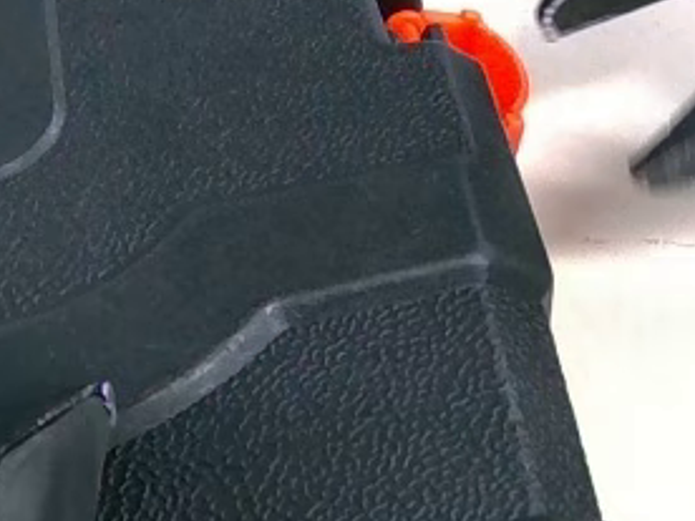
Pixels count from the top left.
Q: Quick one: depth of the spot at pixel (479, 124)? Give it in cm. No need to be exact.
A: 14 cm.
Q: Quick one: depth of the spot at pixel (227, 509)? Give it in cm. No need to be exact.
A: 11 cm.
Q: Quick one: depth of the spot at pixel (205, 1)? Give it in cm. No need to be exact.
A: 15 cm.
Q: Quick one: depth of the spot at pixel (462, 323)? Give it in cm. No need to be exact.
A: 12 cm.
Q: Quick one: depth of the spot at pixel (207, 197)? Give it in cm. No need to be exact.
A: 13 cm.
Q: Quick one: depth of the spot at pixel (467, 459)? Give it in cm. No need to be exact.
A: 11 cm.
